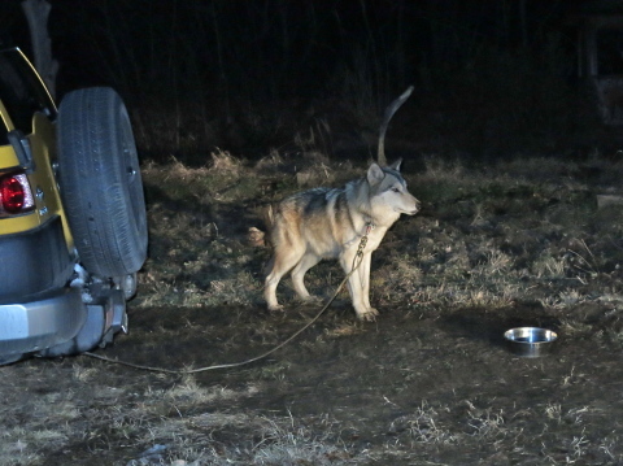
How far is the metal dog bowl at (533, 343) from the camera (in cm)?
682.8
